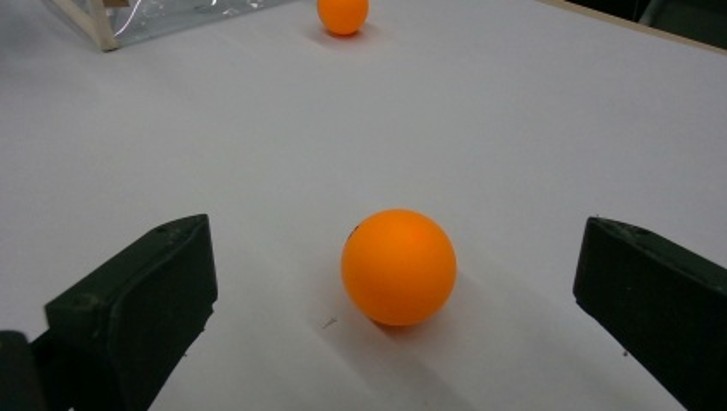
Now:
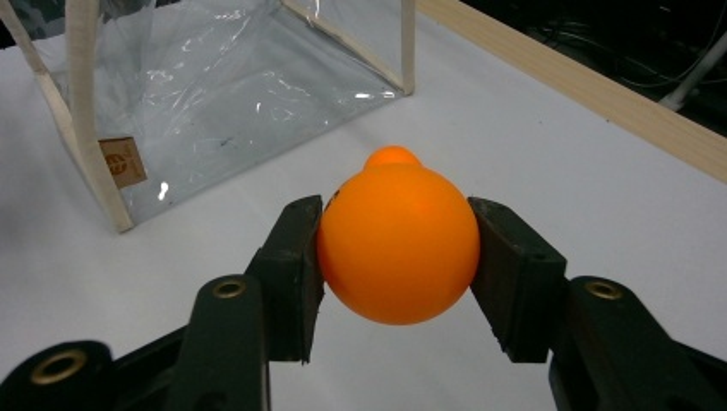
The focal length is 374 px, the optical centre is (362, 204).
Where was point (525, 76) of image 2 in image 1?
out of view
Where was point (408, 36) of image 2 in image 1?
out of view
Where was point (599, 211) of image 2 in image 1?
[516, 36]
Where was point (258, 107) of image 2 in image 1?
out of view
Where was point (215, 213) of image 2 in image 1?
[191, 41]
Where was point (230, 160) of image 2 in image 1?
[203, 16]
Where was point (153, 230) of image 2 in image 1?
[136, 50]
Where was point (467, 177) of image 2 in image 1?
[408, 22]
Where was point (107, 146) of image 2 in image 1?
out of view
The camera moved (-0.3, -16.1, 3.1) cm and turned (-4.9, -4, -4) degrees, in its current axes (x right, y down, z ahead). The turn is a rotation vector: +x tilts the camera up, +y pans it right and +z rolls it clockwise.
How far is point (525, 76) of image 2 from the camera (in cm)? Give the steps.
Match in image 1: out of view, so can't triangulate
Depth by eye ≈ 35.0 cm
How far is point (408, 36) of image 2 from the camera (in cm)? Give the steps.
Match in image 1: out of view, so can't triangulate
Depth by eye ≈ 28.9 cm
